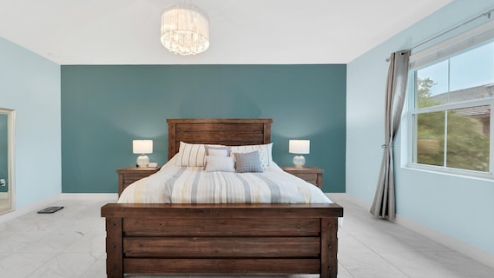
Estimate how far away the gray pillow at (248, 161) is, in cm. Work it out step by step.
Endpoints: (234, 162), (262, 163)
Real size: about 36.9 cm
Size in the image = sqrt((262 - 234)^2 + (163 - 162)^2) = 28 px
Focal length: about 230 px
Depth = focal length * real size / size in the image = 230 * 36.9 / 28 = 303.1 cm
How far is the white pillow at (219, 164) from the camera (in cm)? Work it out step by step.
Endpoints: (205, 164), (234, 164)
Real size: about 38.3 cm
Size in the image = 234 - 205 = 29 px
Depth = focal length * real size / size in the image = 230 * 38.3 / 29 = 303.8 cm
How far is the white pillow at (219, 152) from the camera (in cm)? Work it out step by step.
Endpoints: (207, 152), (229, 152)
Real size: about 32.1 cm
Size in the image = 229 - 207 = 22 px
Depth = focal length * real size / size in the image = 230 * 32.1 / 22 = 335.6 cm
